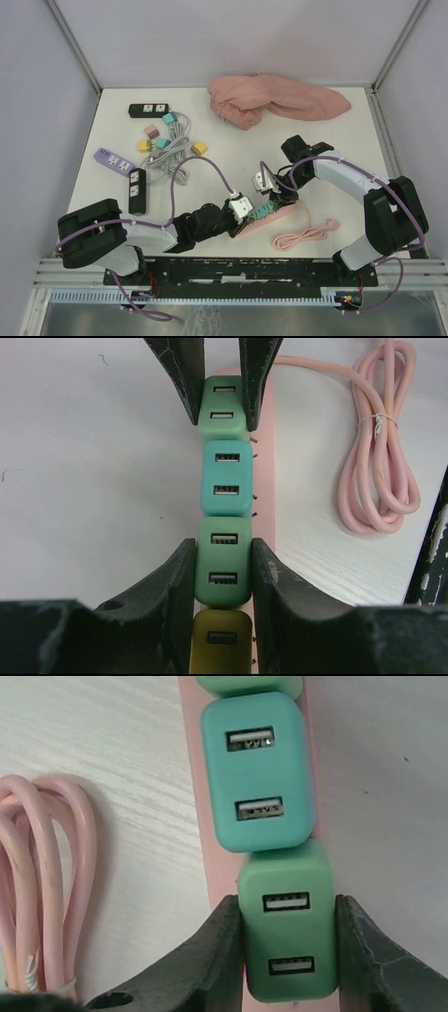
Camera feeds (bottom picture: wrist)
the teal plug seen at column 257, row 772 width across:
2.5 centimetres
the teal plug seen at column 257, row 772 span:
3.9 centimetres
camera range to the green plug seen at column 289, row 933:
13.1 centimetres
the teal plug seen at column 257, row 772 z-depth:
12.5 centimetres
